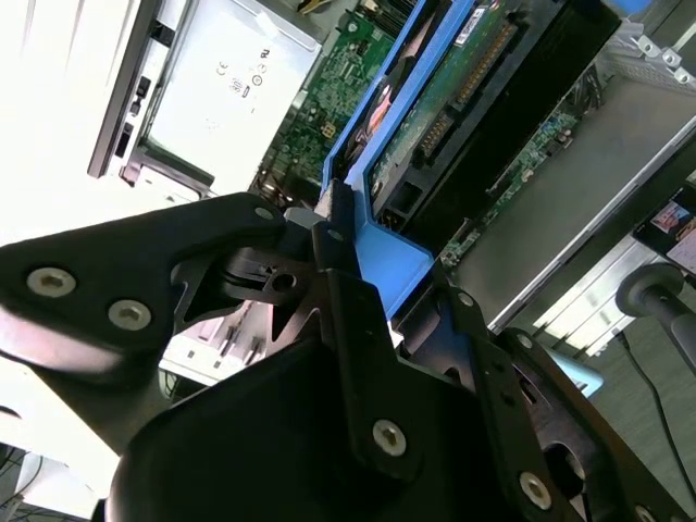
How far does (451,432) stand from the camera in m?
0.078

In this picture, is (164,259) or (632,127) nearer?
(164,259)

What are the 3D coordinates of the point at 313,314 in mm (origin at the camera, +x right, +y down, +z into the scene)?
(-7, 12, 94)

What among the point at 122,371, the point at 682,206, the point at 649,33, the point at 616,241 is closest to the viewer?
the point at 122,371

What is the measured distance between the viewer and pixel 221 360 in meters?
0.621

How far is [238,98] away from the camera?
28.5 cm

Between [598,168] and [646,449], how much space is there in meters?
2.343

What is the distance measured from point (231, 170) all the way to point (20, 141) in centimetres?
31.2

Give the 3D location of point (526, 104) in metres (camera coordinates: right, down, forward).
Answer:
(0.049, -0.041, 0.115)

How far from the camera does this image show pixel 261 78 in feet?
0.914

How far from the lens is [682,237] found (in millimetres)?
500

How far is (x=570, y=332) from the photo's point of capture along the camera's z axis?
0.591m

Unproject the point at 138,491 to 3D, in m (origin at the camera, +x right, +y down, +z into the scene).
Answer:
(-0.024, 0.027, 0.050)

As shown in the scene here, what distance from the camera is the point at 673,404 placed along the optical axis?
190.4 centimetres

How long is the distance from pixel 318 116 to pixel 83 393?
0.397 meters

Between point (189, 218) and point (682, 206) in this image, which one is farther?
point (682, 206)

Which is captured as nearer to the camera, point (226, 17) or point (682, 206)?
point (226, 17)

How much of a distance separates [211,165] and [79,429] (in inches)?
10.64

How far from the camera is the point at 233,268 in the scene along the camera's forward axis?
0.333 feet

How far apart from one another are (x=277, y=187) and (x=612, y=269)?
1.401ft

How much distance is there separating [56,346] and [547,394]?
103 millimetres

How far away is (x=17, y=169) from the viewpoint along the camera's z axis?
1.555ft

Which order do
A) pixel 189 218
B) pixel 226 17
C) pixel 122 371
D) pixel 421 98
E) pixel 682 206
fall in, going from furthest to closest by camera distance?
pixel 682 206 > pixel 226 17 > pixel 421 98 > pixel 189 218 > pixel 122 371
